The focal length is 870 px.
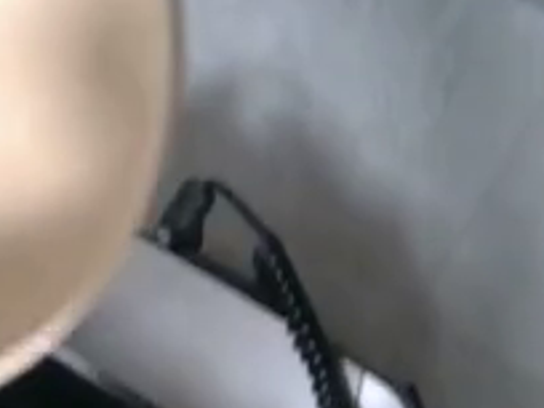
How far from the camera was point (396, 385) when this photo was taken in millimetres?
529

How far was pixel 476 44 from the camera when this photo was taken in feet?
2.57

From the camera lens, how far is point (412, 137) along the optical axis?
78.4 centimetres

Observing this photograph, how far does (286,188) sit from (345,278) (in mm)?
96

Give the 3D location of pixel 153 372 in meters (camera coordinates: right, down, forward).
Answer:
(-0.077, 0.109, 0.557)

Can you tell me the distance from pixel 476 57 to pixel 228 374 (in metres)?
0.39

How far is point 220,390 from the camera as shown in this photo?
0.55m

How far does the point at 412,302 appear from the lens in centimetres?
76.9

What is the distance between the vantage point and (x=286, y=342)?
1.754 feet

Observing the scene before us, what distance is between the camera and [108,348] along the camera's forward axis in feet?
1.85

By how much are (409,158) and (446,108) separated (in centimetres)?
5.3

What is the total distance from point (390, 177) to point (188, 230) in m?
0.25

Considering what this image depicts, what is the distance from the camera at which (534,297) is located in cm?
75.4

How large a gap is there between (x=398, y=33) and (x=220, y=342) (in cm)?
36.9

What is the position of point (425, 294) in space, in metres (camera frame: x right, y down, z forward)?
(0.131, 0.080, 0.768)

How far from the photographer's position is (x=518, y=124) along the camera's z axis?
77.1 cm

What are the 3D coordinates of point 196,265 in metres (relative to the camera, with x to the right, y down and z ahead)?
(-0.049, 0.040, 0.562)
